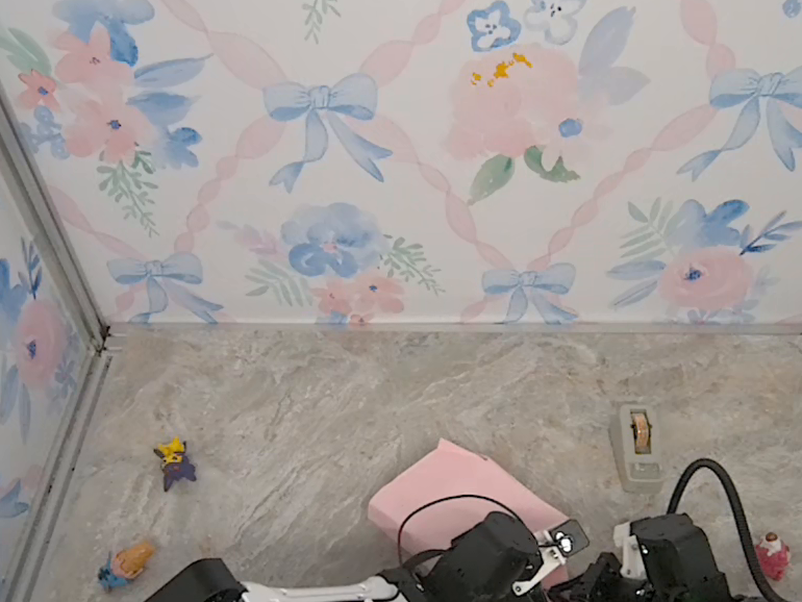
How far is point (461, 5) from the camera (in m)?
0.914
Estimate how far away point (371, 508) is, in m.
0.961
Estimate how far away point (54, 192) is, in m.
1.089
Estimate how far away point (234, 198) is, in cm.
110.3
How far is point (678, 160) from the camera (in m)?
1.065
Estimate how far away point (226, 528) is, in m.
1.016
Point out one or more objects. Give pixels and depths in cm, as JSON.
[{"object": "purple yellow toy figure", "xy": [175, 465], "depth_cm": 104.4}, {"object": "orange blue toy figure", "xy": [126, 565], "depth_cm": 94.5}]
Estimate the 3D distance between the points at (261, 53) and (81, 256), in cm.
43.9
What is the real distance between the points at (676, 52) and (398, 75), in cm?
34.2
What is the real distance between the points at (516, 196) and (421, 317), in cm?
25.6
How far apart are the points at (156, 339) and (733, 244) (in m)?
0.906
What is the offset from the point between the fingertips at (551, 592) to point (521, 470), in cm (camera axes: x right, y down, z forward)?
-1.7, -13.5, 15.0
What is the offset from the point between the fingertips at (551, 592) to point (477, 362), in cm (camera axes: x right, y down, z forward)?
-6.9, -29.2, 28.0
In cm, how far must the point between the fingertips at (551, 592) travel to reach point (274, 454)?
42.7
